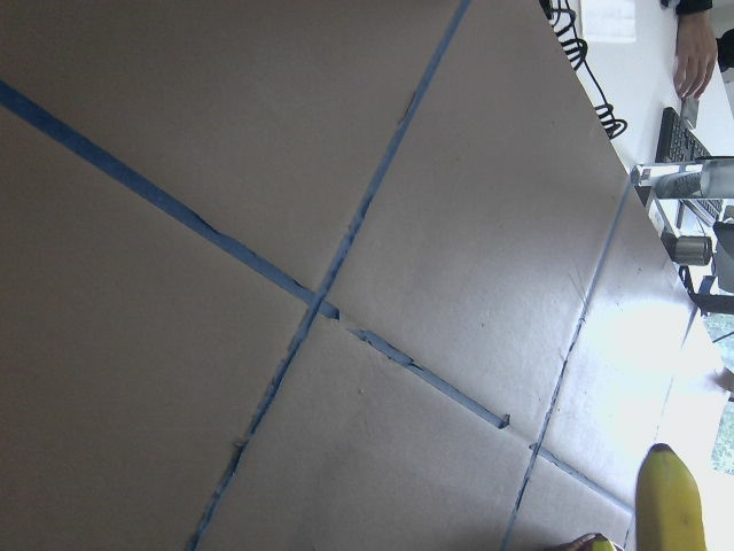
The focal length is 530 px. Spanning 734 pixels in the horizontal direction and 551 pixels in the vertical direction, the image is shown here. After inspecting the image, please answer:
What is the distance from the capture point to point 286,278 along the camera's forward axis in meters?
0.369

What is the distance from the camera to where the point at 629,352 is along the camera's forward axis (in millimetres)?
803

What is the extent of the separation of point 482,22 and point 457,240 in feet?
0.664

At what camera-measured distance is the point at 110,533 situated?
0.302 meters

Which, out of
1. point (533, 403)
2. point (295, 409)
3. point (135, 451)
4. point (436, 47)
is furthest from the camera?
point (533, 403)

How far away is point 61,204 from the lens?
0.888 feet

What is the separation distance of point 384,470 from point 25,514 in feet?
0.878

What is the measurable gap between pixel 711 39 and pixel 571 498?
95.1 centimetres

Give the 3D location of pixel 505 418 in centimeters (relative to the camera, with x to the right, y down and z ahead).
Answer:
(15.0, 15.2, 58.0)

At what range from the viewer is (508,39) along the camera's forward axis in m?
0.522

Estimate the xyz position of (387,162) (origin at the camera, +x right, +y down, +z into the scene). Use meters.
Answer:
(0.016, -0.092, 0.424)

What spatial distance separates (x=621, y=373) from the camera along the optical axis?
790 mm

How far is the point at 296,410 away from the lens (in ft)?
1.263

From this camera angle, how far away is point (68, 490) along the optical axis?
0.284 m

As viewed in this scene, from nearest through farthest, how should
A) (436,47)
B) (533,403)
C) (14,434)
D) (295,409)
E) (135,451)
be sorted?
(14,434) → (135,451) → (295,409) → (436,47) → (533,403)

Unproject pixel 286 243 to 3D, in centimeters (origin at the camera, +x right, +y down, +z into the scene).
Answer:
(-5.6, -2.4, 36.6)

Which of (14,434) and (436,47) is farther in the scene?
(436,47)

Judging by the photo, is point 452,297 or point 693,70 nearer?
point 452,297

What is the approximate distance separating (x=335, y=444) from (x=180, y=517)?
125 millimetres

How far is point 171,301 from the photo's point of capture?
12.39 inches

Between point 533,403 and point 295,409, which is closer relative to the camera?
point 295,409

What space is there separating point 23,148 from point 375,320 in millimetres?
264

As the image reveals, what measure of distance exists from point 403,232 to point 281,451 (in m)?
0.197
